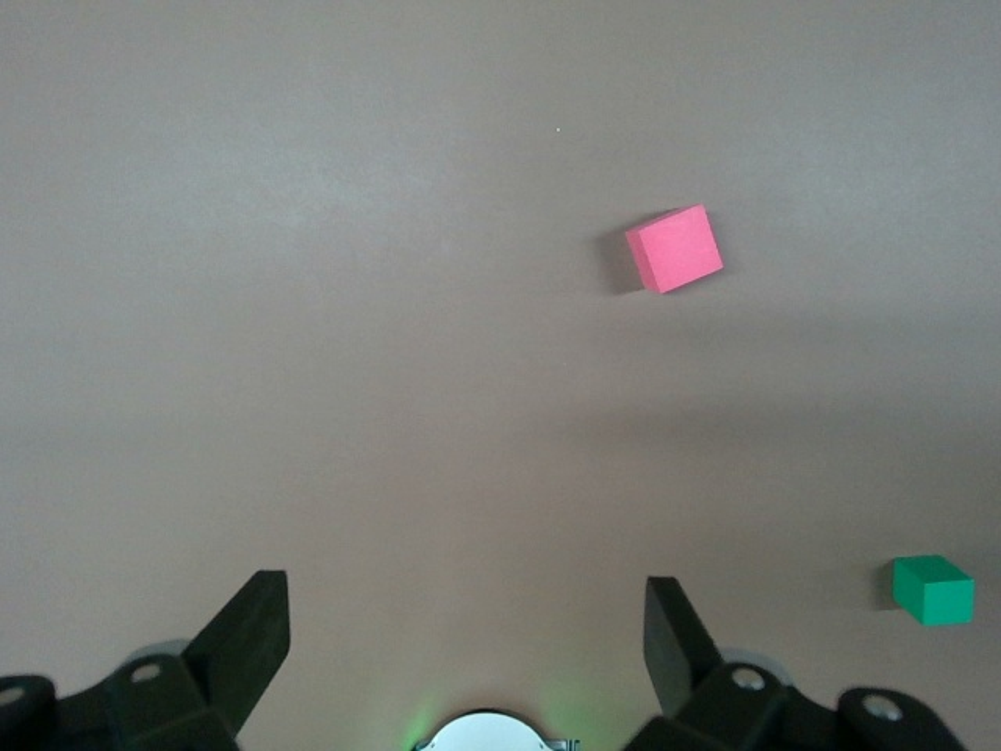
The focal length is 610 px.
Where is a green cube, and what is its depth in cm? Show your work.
Position in the image: (932, 590)
Endpoints: (933, 556), (933, 625)
Apparent size = 625 - 556 = 69 px
Real size ~ 7.0 cm
Distance from the camera = focal length * real size / apparent size = 610 * 7.0 / 69 = 61.9 cm
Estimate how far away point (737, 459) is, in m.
0.629
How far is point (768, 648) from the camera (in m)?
0.679
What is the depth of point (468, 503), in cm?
64.2
